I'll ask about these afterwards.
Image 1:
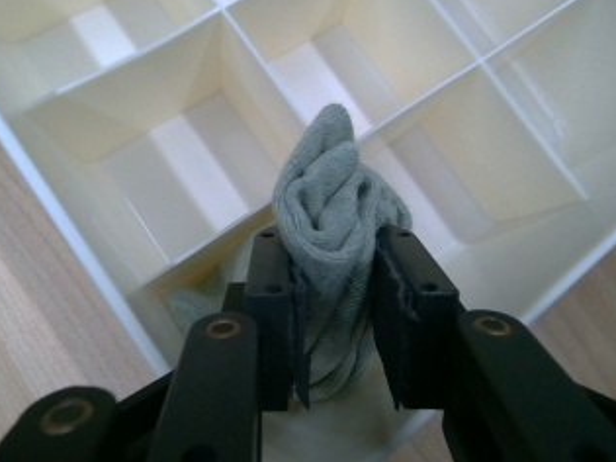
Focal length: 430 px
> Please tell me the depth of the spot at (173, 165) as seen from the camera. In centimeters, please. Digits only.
16.2
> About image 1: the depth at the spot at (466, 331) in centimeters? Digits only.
6.6
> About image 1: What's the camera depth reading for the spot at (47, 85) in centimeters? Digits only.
15.8
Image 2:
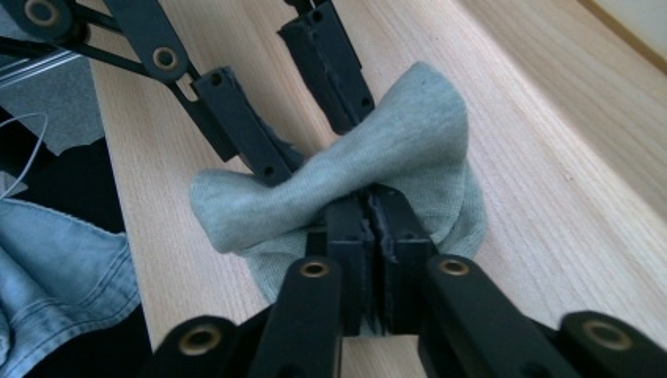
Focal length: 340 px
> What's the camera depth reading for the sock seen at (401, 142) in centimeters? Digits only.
7.9
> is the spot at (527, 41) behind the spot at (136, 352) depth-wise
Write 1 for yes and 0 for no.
0
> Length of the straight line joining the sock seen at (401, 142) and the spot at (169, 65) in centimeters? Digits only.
6.0
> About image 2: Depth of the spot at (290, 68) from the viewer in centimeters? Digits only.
15.9
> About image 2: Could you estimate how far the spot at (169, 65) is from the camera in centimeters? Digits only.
8.5
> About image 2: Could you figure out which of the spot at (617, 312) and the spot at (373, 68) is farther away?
spot at (373, 68)
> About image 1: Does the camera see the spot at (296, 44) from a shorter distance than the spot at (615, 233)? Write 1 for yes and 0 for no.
0
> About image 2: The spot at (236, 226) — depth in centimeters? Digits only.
8.2
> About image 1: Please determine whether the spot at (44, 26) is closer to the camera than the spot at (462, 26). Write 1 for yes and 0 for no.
1
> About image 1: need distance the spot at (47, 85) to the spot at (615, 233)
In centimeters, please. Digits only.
19.1
